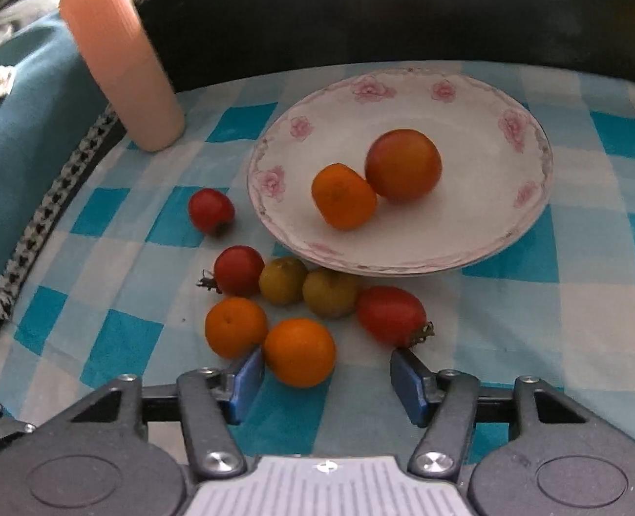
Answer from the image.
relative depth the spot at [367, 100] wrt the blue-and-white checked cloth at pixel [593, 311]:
11.3 centimetres
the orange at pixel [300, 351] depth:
13.1 centimetres
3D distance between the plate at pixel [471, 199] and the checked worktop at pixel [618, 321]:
11.0 centimetres
